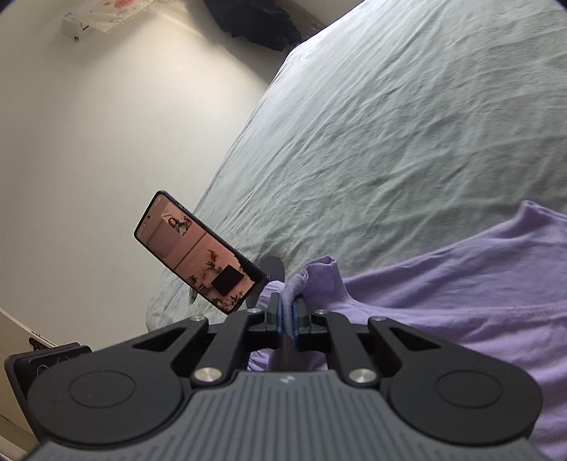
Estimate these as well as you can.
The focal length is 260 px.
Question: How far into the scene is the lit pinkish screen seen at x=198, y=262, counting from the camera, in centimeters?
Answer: 30.9 centimeters

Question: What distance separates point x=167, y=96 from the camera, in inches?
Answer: 63.7 inches

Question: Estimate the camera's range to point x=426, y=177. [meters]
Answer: 0.217 meters

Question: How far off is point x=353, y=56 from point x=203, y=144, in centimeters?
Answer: 144.6 centimeters

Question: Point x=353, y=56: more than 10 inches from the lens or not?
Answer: Yes

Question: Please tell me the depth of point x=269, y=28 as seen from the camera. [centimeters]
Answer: 176.9 centimeters

